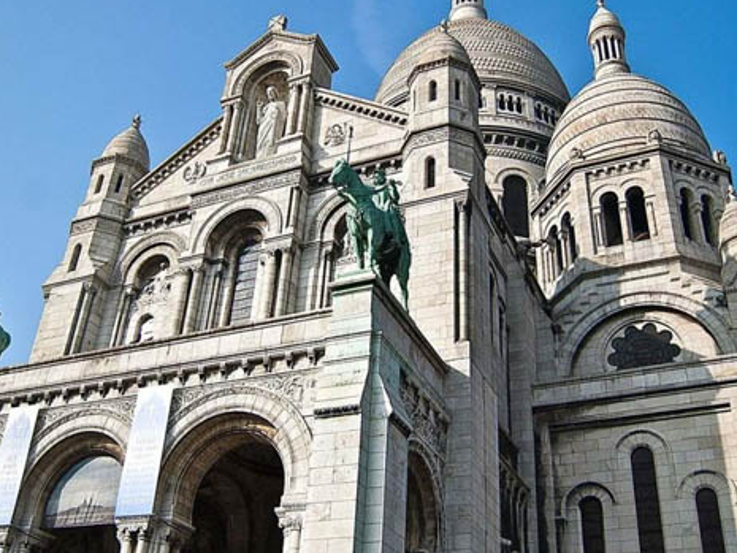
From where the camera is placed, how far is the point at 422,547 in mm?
18117

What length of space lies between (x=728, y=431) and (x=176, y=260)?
17.3 metres

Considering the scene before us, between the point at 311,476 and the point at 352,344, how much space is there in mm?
2578

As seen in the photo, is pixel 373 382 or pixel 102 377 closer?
pixel 373 382

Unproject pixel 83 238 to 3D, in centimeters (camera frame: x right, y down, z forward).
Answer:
(-989, -132, 3017)

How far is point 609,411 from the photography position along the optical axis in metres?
24.9

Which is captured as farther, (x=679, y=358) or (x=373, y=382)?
(x=679, y=358)

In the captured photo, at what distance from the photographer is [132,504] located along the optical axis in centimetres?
1759

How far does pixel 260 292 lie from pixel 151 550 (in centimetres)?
983

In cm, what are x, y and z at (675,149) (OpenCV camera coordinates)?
(1190, -491, 3384)

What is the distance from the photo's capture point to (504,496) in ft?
72.1

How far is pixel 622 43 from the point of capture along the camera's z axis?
154ft

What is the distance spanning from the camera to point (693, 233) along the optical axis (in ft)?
107

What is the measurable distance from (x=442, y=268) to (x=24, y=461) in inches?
425

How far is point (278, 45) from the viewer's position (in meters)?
31.4

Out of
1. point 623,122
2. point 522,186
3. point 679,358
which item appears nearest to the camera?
point 679,358

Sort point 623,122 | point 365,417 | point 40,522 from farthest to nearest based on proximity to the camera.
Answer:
point 623,122 → point 40,522 → point 365,417

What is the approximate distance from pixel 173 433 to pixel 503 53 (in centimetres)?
3973

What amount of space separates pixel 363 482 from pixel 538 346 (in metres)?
15.0

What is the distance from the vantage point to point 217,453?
18.5 metres

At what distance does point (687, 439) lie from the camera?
77.5 feet

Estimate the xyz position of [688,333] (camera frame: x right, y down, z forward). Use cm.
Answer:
(1087, 194, 2970)

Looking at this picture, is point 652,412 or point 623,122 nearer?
point 652,412
